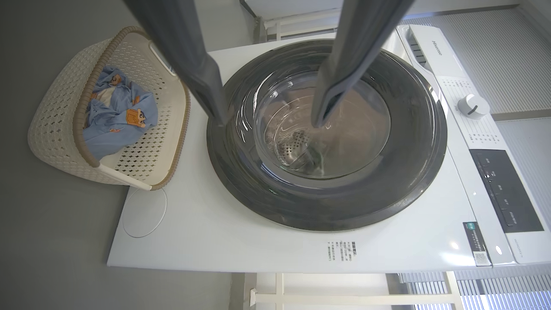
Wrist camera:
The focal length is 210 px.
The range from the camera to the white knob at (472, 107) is 40.0 cm.
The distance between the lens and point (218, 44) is 100.4 cm.
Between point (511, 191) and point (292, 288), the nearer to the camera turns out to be point (511, 191).
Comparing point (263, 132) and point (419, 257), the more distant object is point (263, 132).
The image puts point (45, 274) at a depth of 31.3 cm.
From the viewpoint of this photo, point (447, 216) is 33.4 cm away.
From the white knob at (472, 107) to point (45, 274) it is 80.2 cm.
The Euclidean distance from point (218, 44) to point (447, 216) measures 107.3 cm.
